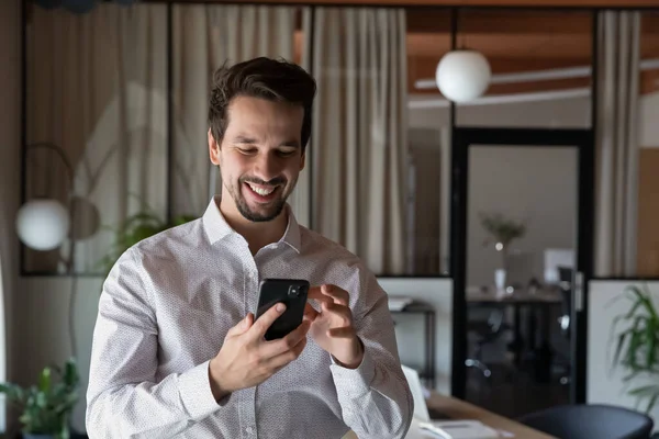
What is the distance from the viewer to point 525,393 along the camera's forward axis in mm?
6758

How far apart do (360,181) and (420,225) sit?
20.5 inches

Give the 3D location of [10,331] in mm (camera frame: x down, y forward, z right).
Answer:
(721, 5816, -2043)

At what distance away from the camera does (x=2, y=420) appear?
561cm

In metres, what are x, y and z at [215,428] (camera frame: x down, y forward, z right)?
(0.36, 1.56, -0.20)

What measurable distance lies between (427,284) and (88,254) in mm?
2320

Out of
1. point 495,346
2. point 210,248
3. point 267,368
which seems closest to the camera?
point 267,368

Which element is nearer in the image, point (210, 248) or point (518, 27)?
point (210, 248)

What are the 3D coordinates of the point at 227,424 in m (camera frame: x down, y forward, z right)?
(0.35, 1.57, -0.18)

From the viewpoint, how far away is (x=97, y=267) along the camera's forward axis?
613 cm

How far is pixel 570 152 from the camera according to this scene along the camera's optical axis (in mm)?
6387

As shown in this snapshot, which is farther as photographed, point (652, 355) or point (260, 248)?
point (652, 355)

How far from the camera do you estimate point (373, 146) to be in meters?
6.27

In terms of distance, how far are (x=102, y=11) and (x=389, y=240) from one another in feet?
8.13

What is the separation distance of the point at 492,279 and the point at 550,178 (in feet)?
2.73

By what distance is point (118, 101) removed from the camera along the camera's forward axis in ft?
19.9

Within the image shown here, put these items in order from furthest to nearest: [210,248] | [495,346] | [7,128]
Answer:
[495,346]
[7,128]
[210,248]

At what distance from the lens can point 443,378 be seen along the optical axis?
6.34 meters

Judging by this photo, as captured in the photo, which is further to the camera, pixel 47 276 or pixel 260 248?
pixel 47 276

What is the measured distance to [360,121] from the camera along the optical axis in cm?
626

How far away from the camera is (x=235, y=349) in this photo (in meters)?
1.36

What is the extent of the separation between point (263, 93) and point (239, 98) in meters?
0.04

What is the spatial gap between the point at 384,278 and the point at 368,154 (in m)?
0.86
